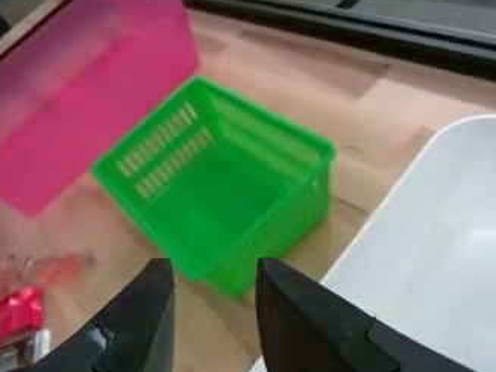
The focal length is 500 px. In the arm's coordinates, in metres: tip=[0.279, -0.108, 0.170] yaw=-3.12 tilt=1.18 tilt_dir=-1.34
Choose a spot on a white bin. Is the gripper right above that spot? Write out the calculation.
White bin: pixel (486, 258)
Where the gripper would land: below the image
Offset right in the image: about 0.081 m
Offset up in the image: about 0.095 m
Image right, in the arm's axes = (cos(yaw), sin(yaw)) = (cos(-3.12), sin(-3.12)) = (-1.000, -0.022)
Image up, in the arm's axes = (-sin(yaw), cos(yaw)) = (0.022, -1.000)
Move = offset right * image right + offset up * image up = 0.081 * (-1.000, -0.022) + 0.095 * (0.022, -1.000) = (-0.079, -0.097) m
Target = tip + move = (0.279, -0.108) + (-0.079, -0.097) = (0.200, -0.205) m
Length of the move = sqrt((-0.079)^2 + (-0.097)^2) = 0.125 m
Lined up (within 0.02 m)? 0.125 >= 0.02, so no
